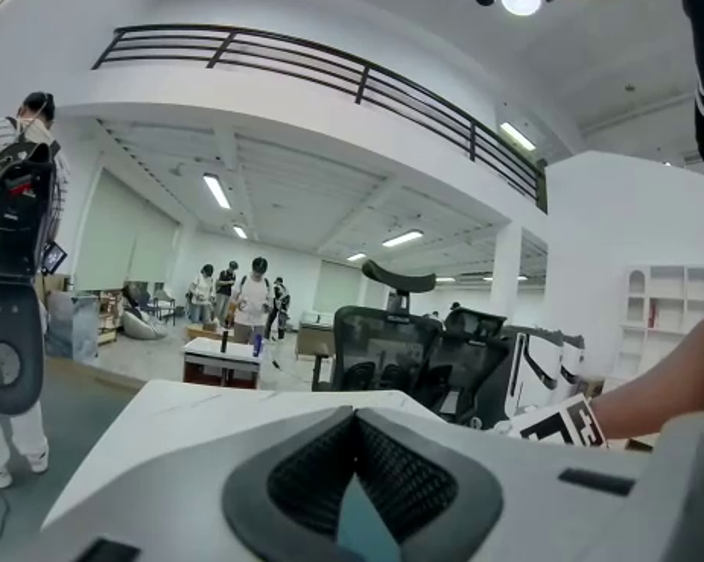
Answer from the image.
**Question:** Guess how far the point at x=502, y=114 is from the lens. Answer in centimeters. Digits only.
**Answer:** 335.7

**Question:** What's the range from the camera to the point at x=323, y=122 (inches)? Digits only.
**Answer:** 69.4

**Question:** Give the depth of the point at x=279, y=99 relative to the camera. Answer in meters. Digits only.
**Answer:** 1.632

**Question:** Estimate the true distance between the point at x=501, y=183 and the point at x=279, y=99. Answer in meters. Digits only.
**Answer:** 2.565

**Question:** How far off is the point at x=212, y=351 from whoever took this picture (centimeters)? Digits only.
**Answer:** 154.9

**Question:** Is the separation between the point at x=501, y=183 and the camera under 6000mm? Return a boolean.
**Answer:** True

